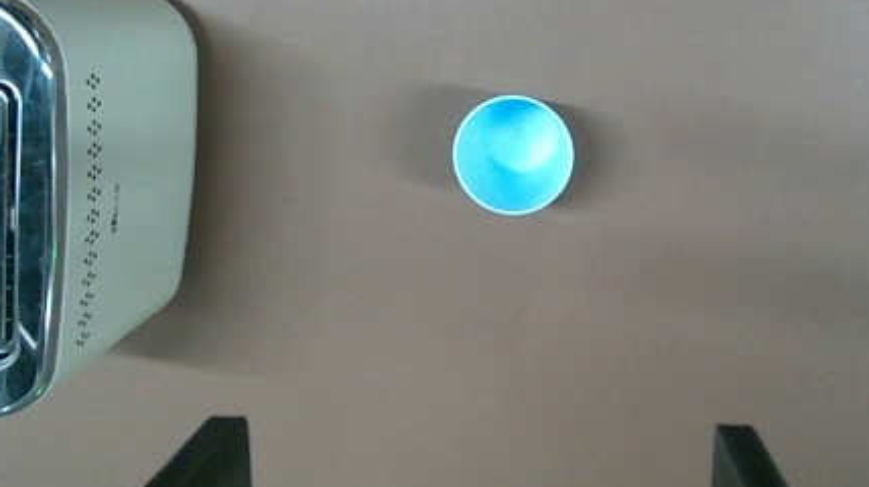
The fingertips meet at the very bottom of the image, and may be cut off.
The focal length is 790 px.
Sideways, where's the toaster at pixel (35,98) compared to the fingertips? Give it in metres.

It's 0.251 metres left.

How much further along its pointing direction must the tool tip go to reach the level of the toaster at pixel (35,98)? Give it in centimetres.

It's 25.2 centimetres.

